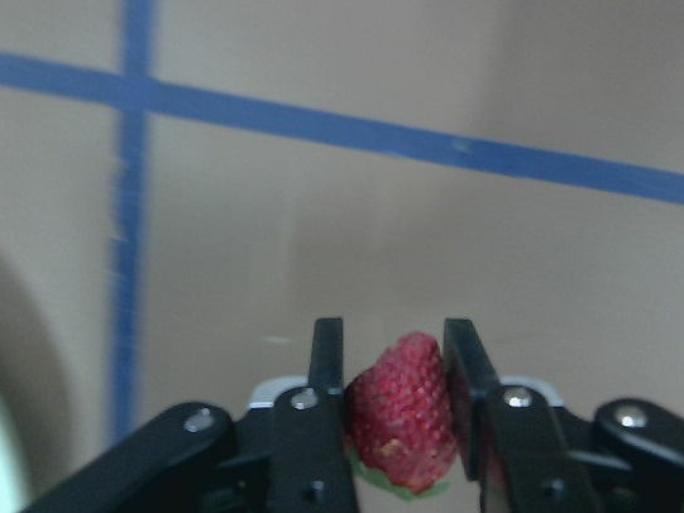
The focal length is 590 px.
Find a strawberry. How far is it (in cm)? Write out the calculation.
Position in the image: (397, 401)
Edge pixels: (386, 350), (410, 490)
Size in pixels = √((410 − 386)² + (490 − 350)²) = 142 px
True size ≈ 3.1 cm
Depth = focal length × true size ÷ size in pixels = 590 × 3.1 ÷ 142 = 12.9 cm
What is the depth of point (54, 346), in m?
0.199
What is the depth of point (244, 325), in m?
0.201
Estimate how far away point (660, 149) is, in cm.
18.8
